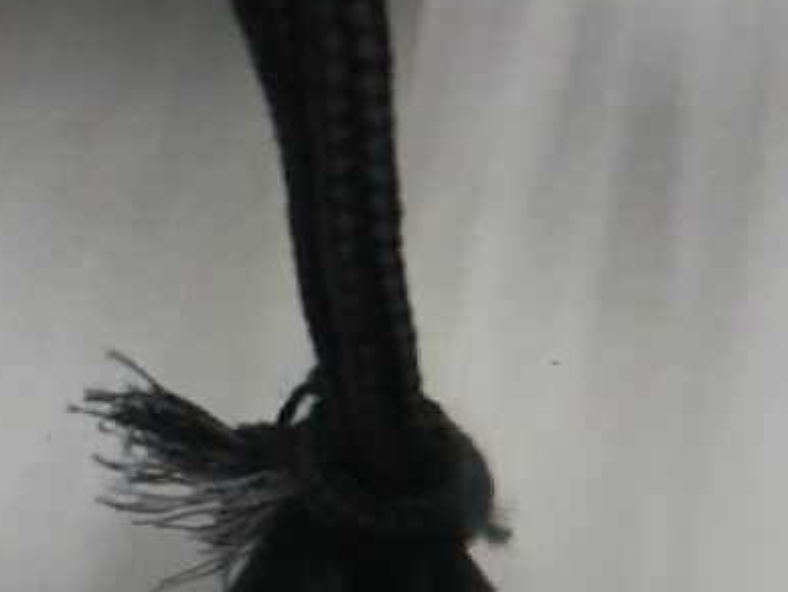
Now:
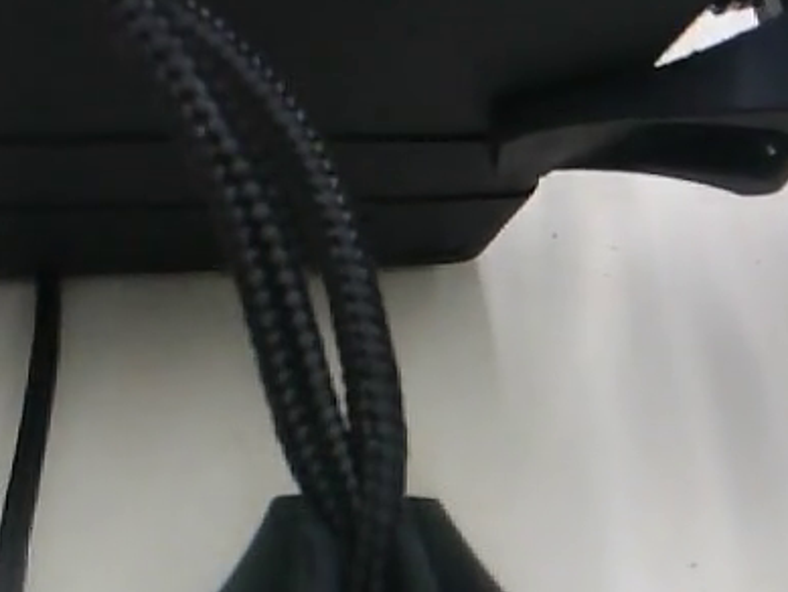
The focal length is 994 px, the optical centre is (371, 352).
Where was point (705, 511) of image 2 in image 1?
[592, 311]
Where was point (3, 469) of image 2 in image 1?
out of view
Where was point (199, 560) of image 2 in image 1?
[8, 272]
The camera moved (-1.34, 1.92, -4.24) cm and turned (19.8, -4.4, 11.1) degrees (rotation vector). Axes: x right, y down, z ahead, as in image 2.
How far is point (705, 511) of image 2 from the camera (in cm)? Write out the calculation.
In image 1: (592, 311)
Lens distortion: small
With the camera's turn undone = (592, 311) rotated by (-19.8, 4.4, -11.1) degrees = (706, 611)
Parallax in y = 611 − 511 = 100 px
Pixels from centre = 611 − 352 = 259 px
Depth = (focal length × move down − pixels from centre × move ahead) / parallax = (994 × 1.92 − 259 × (-4.24)) / 100 = (1908.48 − (-1098.16)) / 100 = 3006.64 / 100 = 30.1 cm
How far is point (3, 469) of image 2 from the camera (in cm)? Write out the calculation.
In image 1: out of view, so can't triangulate
Depth by eye ≈ 27.1 cm
